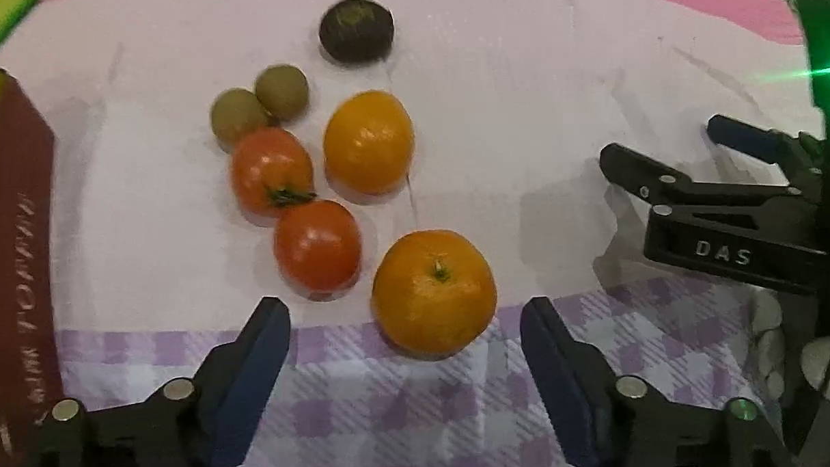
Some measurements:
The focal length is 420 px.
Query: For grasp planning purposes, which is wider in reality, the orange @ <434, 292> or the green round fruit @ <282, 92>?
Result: orange
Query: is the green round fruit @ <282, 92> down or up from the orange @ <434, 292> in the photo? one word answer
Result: up
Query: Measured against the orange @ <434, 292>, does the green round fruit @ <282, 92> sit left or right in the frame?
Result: left
